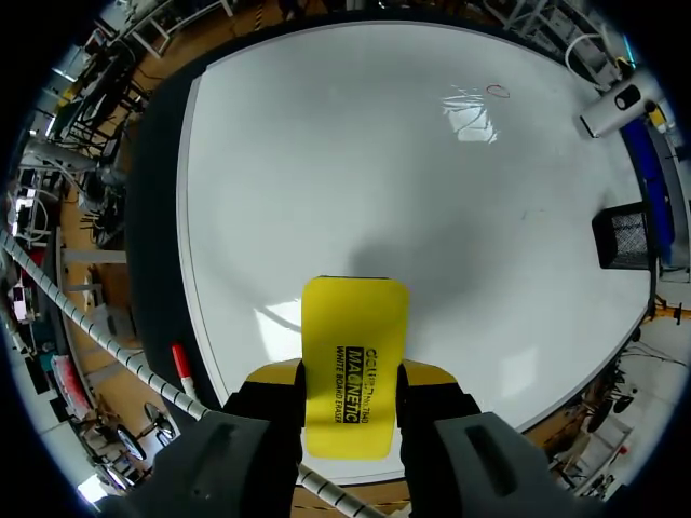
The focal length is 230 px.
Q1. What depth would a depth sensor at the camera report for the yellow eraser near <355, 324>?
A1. Around 9.6 centimetres.

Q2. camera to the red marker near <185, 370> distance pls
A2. Around 18.3 centimetres.

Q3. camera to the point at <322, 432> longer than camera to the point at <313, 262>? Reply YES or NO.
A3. NO.

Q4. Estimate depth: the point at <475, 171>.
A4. Around 17.4 centimetres.

